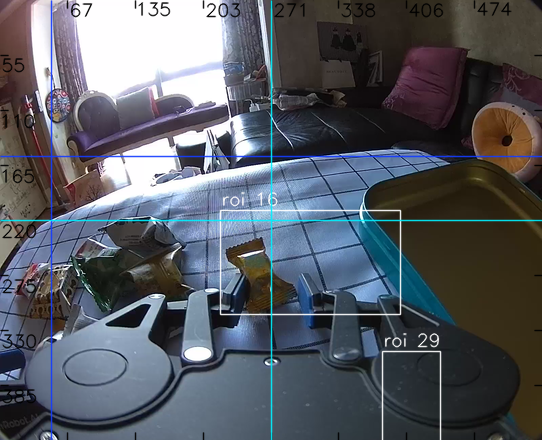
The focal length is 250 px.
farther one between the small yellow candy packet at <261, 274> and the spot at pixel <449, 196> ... The spot at pixel <449, 196>.
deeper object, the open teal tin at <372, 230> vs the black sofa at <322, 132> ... The black sofa.
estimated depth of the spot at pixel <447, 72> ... 40.2 in.
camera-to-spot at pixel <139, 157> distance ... 96.3 in.
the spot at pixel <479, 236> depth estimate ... 6.7 in.
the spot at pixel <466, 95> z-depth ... 39.4 in.
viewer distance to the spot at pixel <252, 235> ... 8.3 in.
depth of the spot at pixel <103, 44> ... 66.9 in.
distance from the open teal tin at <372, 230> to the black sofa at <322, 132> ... 41.3 in.
